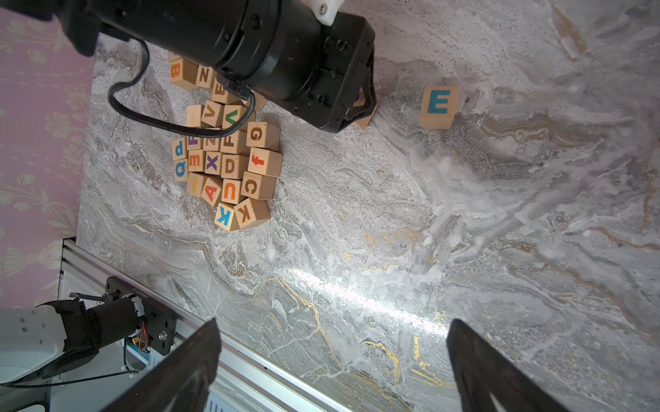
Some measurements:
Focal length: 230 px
- The letter block at column 257, row 187 — how wide is it in reality?
- I'd estimate 1.6 inches.
- So how far away from us is the letter block at column 257, row 187 in this picture?
- It's roughly 11.4 inches from the lens.
